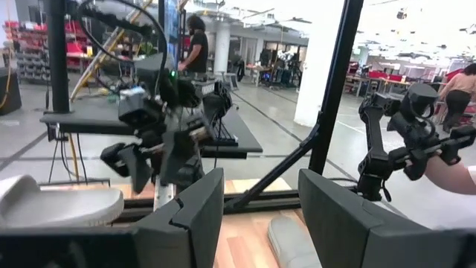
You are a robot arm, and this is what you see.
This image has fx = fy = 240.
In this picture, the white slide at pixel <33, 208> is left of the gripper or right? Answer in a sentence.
The white slide at pixel <33, 208> lies to the gripper's left.
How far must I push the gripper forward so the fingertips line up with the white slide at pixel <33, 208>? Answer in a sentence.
Along the tool axis, the white slide at pixel <33, 208> sits beyond the tool tip by 19.7 centimetres.
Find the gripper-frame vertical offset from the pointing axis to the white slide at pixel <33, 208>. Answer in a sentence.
The up/down move of the end effector in its own frame that lines it up with the white slide at pixel <33, 208> is 16.4 centimetres down.
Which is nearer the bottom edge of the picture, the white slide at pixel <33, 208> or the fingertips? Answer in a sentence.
The white slide at pixel <33, 208> is closer to the bottom edge than the fingertips.
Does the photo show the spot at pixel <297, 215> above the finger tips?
No.
